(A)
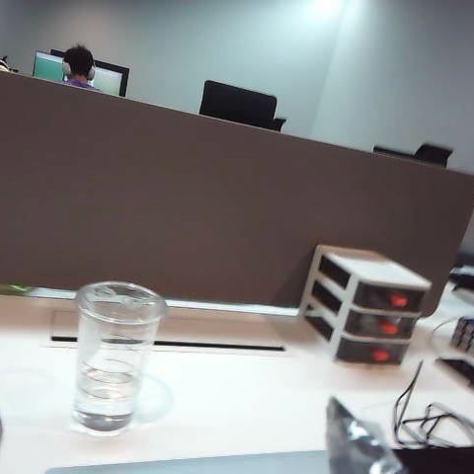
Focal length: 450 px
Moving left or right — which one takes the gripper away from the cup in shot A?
right
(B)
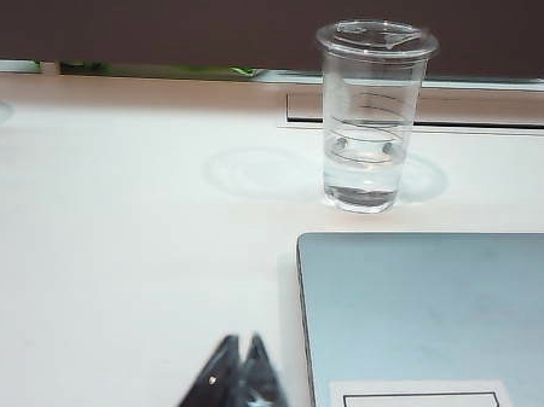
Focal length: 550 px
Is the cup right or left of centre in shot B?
right
